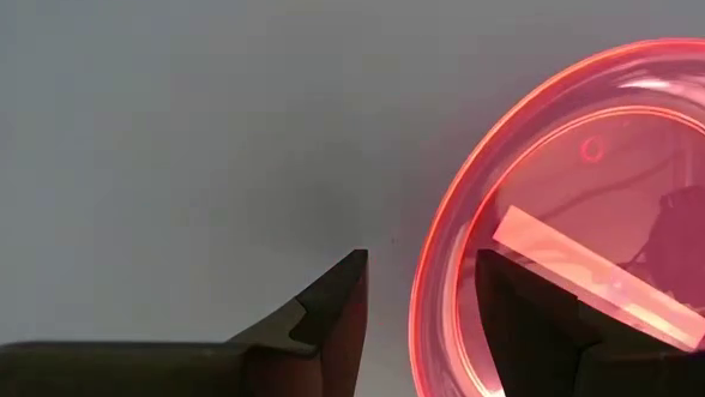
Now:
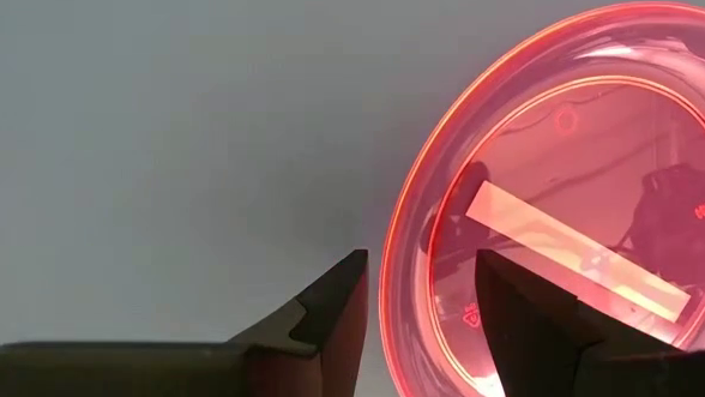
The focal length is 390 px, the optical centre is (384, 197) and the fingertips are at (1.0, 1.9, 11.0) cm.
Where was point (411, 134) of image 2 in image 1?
[443, 155]
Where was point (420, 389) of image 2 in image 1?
out of view
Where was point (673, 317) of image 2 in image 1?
[692, 341]
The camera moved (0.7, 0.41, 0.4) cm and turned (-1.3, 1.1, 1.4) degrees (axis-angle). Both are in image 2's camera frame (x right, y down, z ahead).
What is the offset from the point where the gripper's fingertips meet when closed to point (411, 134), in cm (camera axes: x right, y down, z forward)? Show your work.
Match in image 1: (443, 155)
Lens distortion: small
Corrected for the turn = (443, 155) rotated by (1.3, -1.1, -1.4) degrees = (434, 145)
Parallax in x = 434 - 411 = 23 px
Pixels from centre = 434 - 384 = 50 px
Depth = (focal length * move right - pixels from centre * move ahead) / parallax = (390 * 0.7 - 50 * 0.4) / 23 = (273 - 20) / 23 = 253 / 23 = 11.0 cm
Right of the camera = (x - centre x) * depth / focal length = (411 - 384) * 11.0 / 390 = 0.8 cm
Down from the camera = (y - centre y) * depth / focal length = (134 - 197) * 11.0 / 390 = -1.8 cm
From the fingertips = (right, down, depth) - fingertips = (0.8, -1.8, 11.0) - (1.0, 1.9, 11.0) = (-0.2, -3.7, 0.0) cm
Would closing now pinch that exact spot? no
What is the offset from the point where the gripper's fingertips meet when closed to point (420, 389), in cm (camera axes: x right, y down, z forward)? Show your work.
Match in image 1: out of view, so can't triangulate
Estimated depth ≈ 13.0 cm
Right of the camera = (x - centre x) * depth / focal length = (420 - 384) * 13.0 / 390 = 1.2 cm
Down from the camera = (y - centre y) * depth / focal length = (389 - 197) * 13.0 / 390 = 6.4 cm
From the fingertips = (right, down, depth) - fingertips = (1.2, 6.4, 13.0) - (1.0, 1.9, 11.0) = (0.2, 4.5, 2.0) cm
Would closing now pinch that exact spot? no
